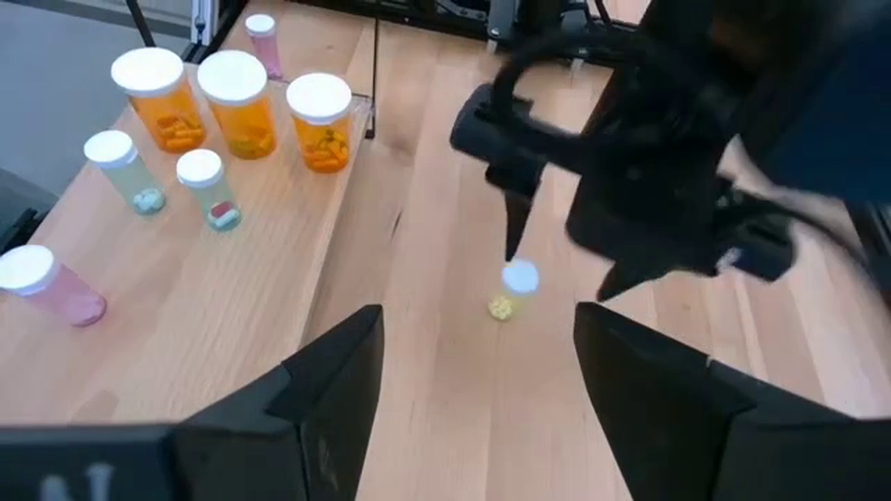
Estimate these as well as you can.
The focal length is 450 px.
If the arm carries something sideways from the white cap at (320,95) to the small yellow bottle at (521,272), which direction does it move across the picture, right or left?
right
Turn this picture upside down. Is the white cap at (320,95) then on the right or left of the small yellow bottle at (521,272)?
right
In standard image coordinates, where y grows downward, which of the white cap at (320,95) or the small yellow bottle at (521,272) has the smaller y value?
the white cap
